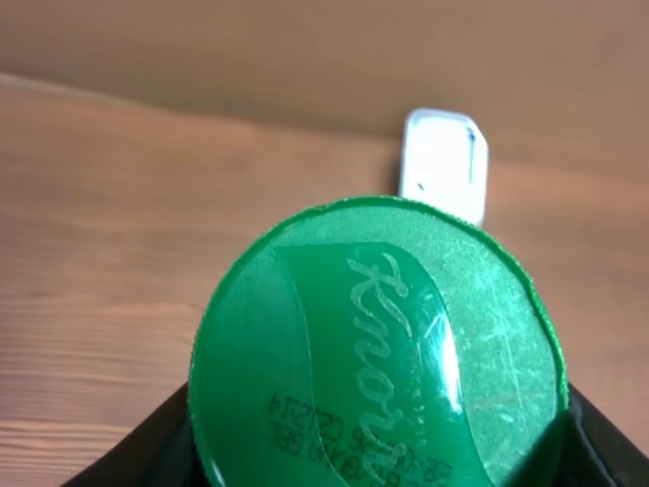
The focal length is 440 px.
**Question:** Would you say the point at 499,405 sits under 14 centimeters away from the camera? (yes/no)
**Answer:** Yes

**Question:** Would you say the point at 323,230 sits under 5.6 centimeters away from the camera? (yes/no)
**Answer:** No

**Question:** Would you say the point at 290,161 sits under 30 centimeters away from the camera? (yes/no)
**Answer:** No

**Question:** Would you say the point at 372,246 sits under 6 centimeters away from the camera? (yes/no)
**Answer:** No

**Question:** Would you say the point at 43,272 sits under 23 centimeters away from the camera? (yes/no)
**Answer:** No

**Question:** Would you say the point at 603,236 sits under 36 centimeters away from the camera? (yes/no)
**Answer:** No

